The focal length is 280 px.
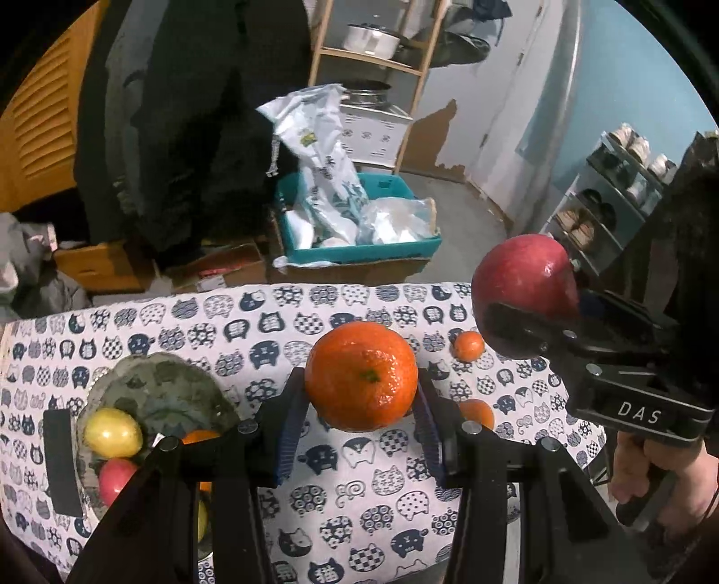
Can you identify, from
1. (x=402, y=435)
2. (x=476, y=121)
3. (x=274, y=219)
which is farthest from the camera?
(x=476, y=121)

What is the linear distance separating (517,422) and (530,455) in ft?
1.305

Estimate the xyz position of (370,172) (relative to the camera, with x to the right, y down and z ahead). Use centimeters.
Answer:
(3.6, -37.9, 73.9)

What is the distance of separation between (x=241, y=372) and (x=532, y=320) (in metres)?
0.308

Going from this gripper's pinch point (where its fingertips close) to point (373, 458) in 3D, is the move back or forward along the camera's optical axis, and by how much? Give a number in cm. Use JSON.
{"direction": "forward", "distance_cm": 16.1}

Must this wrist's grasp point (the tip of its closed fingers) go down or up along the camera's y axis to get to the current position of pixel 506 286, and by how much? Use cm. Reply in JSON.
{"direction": "up", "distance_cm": 4.3}

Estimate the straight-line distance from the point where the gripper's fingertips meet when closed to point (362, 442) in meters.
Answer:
0.215

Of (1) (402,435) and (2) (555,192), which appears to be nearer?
(1) (402,435)

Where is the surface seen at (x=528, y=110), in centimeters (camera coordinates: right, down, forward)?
(106.2, -120.1, 115.3)

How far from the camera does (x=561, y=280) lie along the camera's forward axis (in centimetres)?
11.8

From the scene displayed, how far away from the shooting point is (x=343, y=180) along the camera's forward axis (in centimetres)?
59.0

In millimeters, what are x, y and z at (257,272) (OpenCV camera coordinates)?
(-264, -82, 693)

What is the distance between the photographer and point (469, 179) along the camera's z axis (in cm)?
175.8

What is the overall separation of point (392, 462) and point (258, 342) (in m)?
0.223

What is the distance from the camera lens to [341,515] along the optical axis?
9.01 inches

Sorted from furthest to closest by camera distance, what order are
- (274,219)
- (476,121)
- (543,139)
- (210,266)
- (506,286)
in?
(476,121)
(543,139)
(210,266)
(274,219)
(506,286)

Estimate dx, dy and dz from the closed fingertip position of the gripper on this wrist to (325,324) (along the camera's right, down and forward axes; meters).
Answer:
(-0.045, -0.006, 0.252)

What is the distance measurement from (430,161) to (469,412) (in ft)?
5.679

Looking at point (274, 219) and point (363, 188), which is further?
point (363, 188)

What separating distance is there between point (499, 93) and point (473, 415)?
189.7 cm

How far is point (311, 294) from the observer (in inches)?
15.42

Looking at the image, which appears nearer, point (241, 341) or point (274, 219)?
point (241, 341)

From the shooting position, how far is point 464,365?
0.415 meters

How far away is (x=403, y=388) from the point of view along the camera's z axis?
95 millimetres

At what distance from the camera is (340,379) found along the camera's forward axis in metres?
0.093

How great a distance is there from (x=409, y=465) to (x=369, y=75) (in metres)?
1.081

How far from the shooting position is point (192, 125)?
327mm
